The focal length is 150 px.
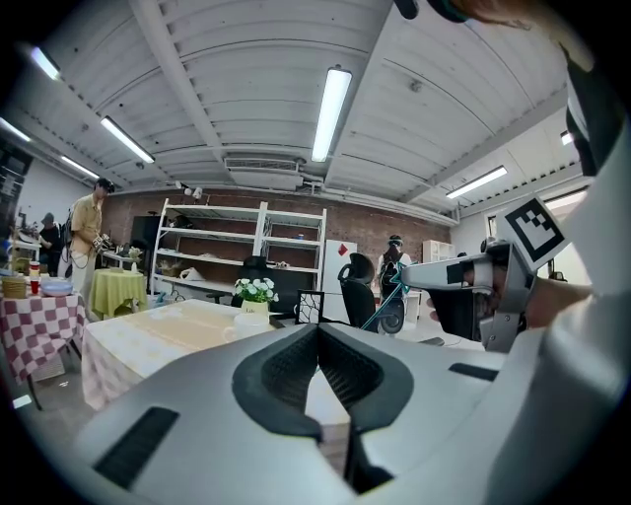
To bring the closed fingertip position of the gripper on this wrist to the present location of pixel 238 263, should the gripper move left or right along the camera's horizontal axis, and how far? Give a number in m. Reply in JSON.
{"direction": "left", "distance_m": 1.160}

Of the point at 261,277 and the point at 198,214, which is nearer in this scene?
the point at 261,277

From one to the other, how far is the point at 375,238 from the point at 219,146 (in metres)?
3.346

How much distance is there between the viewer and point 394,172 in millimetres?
2310

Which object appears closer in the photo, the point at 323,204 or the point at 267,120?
the point at 267,120

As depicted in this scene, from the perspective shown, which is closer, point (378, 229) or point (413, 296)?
point (413, 296)

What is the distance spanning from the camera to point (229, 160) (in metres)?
2.046

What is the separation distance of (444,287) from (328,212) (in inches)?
118.93

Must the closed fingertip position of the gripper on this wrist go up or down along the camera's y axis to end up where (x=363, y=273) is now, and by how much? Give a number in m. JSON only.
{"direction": "down", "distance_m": 0.067}

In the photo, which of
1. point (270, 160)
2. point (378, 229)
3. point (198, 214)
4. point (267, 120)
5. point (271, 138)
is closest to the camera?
point (267, 120)

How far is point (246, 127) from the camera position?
5.396ft

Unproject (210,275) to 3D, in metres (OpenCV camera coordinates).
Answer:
(-1.915, 0.430, 2.360)

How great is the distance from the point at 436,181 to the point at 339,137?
78.00 inches

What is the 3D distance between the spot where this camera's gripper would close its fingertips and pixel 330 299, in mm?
2219

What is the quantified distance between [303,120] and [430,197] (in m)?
3.146

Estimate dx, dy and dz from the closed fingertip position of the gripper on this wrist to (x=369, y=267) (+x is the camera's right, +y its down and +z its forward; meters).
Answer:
(0.280, 0.032, 0.666)

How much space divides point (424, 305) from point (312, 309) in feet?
11.765

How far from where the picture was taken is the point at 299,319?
583mm

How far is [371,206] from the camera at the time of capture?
2.986 m

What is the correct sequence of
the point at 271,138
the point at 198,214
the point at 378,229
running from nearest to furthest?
the point at 271,138 < the point at 198,214 < the point at 378,229

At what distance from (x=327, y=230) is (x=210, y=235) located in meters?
2.162

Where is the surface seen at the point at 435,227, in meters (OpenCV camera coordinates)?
(3.232, -0.671, 3.378)

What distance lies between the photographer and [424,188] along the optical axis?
8.141 ft

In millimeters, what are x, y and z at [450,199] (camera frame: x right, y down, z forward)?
(3197, -1251, 2731)

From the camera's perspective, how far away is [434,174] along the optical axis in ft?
6.961

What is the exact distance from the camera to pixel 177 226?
203.5 centimetres

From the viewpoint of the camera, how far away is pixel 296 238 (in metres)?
2.829
